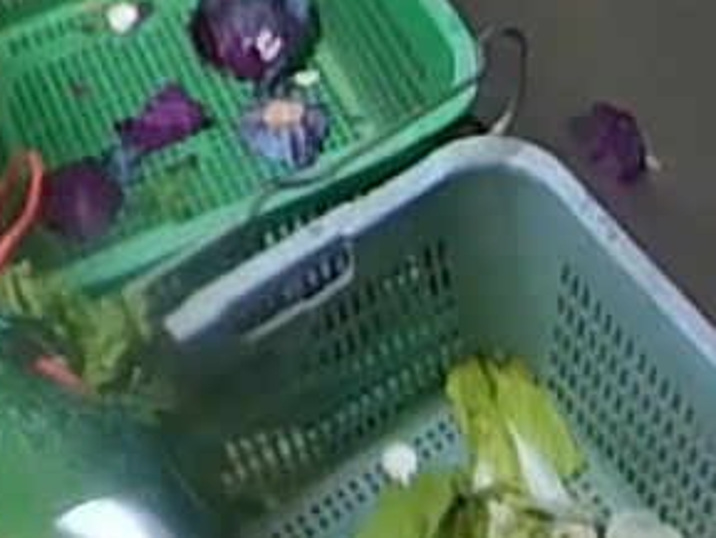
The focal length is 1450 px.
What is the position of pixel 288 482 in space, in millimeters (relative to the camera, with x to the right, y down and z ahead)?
(-59, 183, 1243)

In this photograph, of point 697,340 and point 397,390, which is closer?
point 697,340

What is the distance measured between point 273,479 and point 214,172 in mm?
402

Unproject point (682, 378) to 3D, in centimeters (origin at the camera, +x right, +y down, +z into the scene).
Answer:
(23.5, 7.9, 103.8)

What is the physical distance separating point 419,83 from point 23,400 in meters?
0.732

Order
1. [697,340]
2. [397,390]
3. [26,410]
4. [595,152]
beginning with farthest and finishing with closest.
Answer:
[595,152] → [397,390] → [697,340] → [26,410]

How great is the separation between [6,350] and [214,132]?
934 mm

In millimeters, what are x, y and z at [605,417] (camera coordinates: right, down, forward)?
(206, 123, 1193)

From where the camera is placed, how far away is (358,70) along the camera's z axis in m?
1.529

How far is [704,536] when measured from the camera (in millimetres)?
1121

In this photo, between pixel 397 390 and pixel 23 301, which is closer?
pixel 23 301

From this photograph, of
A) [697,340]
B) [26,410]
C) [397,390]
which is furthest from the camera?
[397,390]

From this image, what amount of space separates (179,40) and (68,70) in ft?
0.427

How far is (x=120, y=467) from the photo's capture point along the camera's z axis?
2.059 ft

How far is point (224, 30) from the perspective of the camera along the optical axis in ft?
5.350

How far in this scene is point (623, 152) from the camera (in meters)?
1.884

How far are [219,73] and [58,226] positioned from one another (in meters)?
0.256

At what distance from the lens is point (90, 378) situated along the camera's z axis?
2.160 feet

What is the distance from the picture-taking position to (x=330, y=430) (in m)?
1.254

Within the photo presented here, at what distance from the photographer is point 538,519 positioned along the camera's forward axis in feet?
4.040

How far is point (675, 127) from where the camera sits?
1832 millimetres

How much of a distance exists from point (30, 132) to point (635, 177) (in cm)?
77.8
